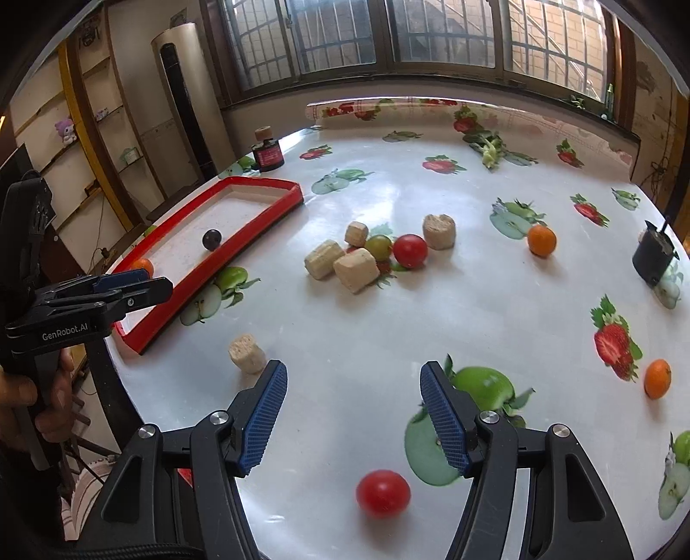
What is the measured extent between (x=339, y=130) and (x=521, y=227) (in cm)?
55.2

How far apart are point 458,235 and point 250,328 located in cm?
23.1

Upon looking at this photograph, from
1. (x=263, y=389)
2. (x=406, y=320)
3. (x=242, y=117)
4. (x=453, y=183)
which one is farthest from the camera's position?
(x=242, y=117)

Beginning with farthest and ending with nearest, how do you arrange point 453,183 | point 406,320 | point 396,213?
point 453,183 > point 396,213 > point 406,320

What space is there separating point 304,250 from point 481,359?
20.6 centimetres

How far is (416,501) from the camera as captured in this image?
4.81 inches

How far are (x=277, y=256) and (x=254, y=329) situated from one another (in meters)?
0.10

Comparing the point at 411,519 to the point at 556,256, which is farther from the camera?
the point at 556,256

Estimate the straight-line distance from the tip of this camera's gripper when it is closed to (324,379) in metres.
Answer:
0.07

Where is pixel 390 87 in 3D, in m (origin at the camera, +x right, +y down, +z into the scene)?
(0.205, -1.115, 1.079)

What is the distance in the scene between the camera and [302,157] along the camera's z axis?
0.50 m

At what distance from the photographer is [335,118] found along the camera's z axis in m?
0.60

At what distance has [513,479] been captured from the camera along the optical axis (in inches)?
1.83

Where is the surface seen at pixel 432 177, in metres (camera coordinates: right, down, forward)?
(0.121, -0.180, 0.360)

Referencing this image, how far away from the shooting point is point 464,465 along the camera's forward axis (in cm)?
6.2

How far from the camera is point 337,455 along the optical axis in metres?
0.15

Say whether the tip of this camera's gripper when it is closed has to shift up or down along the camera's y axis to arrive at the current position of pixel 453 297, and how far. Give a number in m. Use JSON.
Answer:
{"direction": "up", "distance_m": 0.036}

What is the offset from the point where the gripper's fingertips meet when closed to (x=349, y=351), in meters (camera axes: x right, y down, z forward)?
(-0.003, 0.005, 0.069)

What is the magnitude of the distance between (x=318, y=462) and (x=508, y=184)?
43.0cm

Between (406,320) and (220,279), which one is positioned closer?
(406,320)

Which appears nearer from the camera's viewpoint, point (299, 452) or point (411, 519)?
point (411, 519)

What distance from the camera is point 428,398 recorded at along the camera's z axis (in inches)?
4.12

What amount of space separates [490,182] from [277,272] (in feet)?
1.10

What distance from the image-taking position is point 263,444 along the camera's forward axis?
81 mm

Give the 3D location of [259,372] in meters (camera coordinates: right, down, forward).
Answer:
(-0.073, 0.060, 0.195)

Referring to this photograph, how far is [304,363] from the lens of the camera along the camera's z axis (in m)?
0.20

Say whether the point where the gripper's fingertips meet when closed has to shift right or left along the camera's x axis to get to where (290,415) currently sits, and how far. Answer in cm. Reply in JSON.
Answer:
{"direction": "left", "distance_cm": 4.4}
